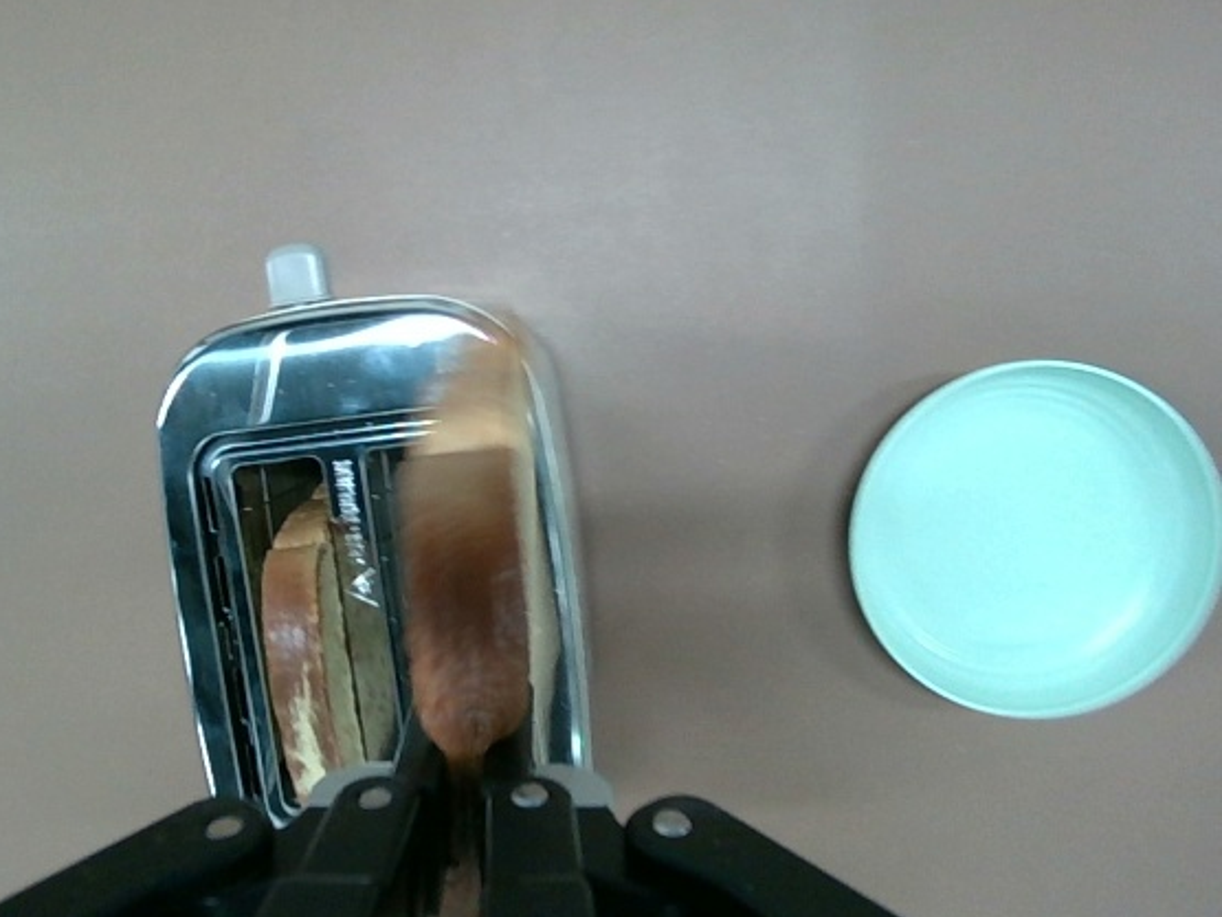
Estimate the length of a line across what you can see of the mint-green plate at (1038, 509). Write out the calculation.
Real size ≈ 19.9 cm
Edge pixels: (1036, 361), (1036, 715)
Apparent size = 715 − 361 = 354 px
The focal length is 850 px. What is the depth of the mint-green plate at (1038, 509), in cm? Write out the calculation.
Depth = focal length × real size / apparent size = 850 × 19.9 / 354 = 47.8 cm
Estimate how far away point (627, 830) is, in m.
0.111
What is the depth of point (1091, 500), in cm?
47.3
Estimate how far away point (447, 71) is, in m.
0.483
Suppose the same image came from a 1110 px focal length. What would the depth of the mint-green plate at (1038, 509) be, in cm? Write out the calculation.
Depth = focal length × real size / apparent size = 1110 × 19.9 / 354 = 62.4 cm
